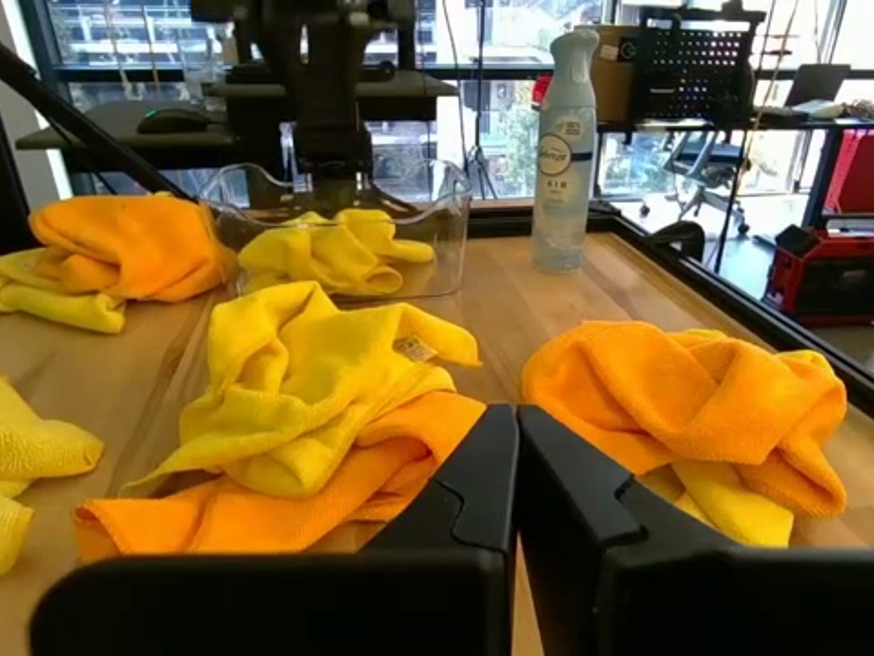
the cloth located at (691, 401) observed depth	13 inches
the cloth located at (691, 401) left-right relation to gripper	Right
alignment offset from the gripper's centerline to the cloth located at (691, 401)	Right 5 inches and down 4 inches
